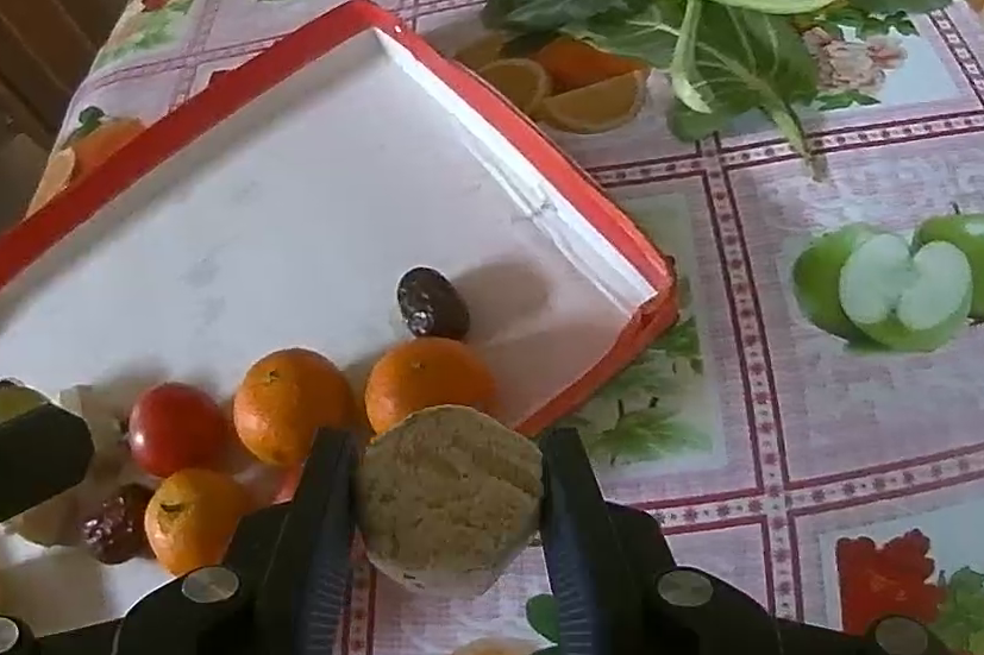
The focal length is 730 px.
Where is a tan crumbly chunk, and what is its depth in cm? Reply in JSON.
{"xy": [446, 489], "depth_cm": 10.4}
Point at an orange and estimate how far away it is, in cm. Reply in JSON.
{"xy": [295, 392], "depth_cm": 20.3}
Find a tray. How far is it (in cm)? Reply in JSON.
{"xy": [262, 221], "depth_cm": 28.4}
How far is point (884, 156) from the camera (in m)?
0.222
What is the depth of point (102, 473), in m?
0.228
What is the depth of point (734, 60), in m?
0.256
